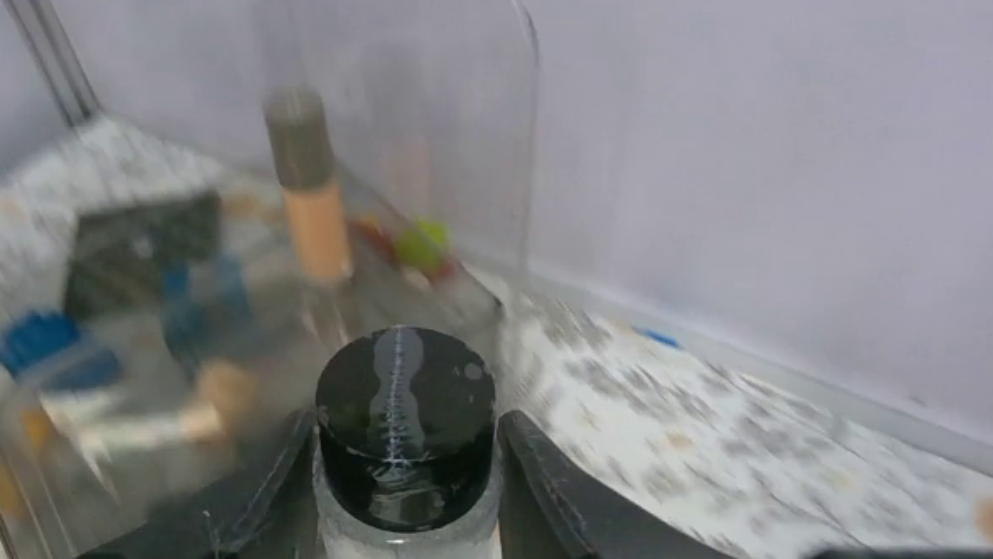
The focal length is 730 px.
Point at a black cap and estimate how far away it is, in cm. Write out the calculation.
Location: (407, 384)
Opposite edges: (405, 326), (405, 531)
Span in pixels = 531 - 326 = 205 px
Actual span ≈ 3.5 cm
Depth = focal length × actual span / span in pixels = 730 × 3.5 / 205 = 12.5 cm
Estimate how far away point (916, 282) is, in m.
0.423
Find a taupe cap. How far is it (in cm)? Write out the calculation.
Location: (303, 156)
Opposite edges: (289, 87), (309, 189)
Span in pixels = √((309 - 289)² + (189 - 87)²) = 104 px
Actual span ≈ 5.1 cm
Depth = focal length × actual span / span in pixels = 730 × 5.1 / 104 = 35.8 cm
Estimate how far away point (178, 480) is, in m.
0.424
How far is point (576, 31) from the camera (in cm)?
43.3
